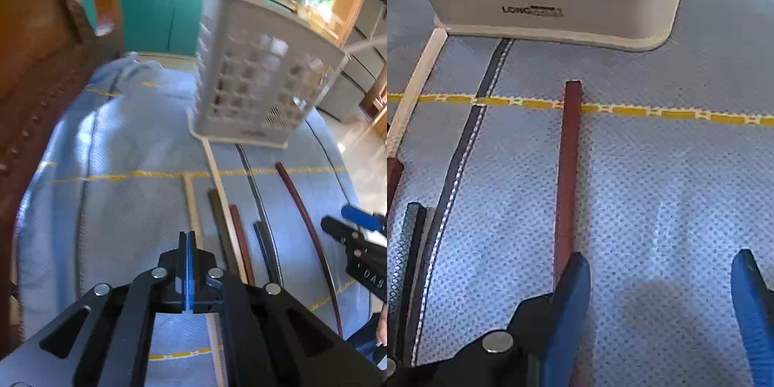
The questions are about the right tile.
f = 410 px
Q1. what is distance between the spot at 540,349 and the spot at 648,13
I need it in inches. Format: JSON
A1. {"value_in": 6.0}

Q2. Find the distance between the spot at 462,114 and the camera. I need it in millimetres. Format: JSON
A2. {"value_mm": 190}

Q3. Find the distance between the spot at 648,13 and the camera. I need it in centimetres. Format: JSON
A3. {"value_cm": 17.5}

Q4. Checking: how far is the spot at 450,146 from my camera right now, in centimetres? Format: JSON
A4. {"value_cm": 18.4}

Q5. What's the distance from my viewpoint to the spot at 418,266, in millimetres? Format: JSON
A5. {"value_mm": 162}

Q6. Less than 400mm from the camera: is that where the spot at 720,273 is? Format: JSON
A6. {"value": true}

